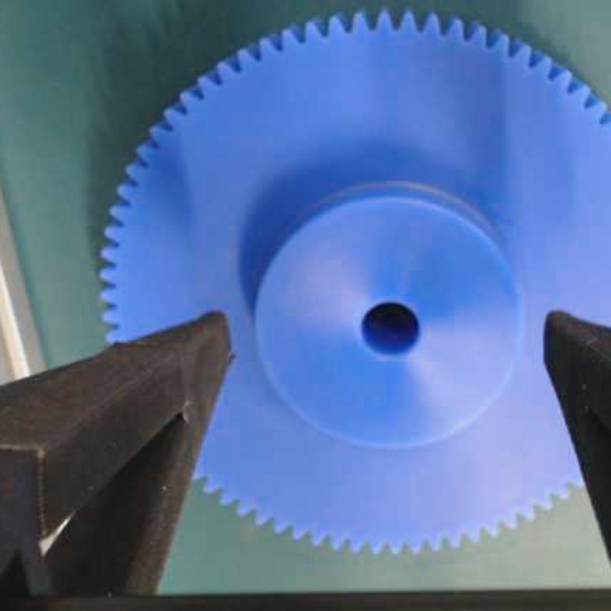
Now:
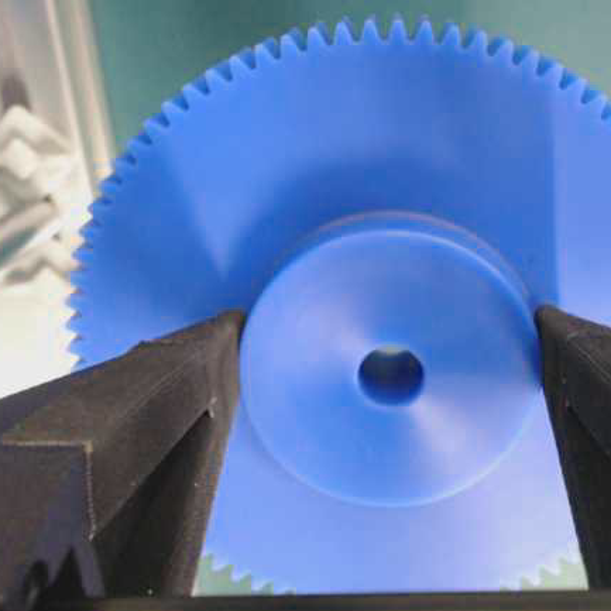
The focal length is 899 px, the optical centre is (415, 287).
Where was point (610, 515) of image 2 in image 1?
on the gripper
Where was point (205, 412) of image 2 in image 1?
on the gripper
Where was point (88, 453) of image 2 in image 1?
on the gripper
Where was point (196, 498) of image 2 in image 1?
on the gripper
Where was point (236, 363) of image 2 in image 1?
moved
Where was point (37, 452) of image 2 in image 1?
on the gripper
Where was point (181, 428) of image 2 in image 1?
on the gripper
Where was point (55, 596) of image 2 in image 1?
on the gripper
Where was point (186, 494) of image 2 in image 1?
on the gripper
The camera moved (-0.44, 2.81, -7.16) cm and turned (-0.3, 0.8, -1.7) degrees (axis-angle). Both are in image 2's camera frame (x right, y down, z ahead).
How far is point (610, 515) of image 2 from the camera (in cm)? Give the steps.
Match in image 1: it moves with the camera, so can't triangulate
Estimated depth ≈ 12.8 cm
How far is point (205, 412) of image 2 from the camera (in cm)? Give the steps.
Match in image 1: it moves with the camera, so can't triangulate
Estimated depth ≈ 14.1 cm
